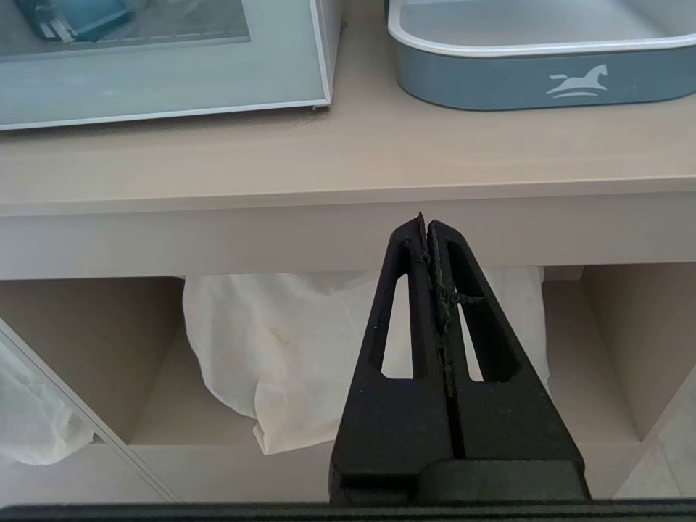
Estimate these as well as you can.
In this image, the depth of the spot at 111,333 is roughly 75.8 centimetres.
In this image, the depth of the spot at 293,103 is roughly 46.5 centimetres.
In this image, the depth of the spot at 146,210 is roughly 41.4 centimetres.
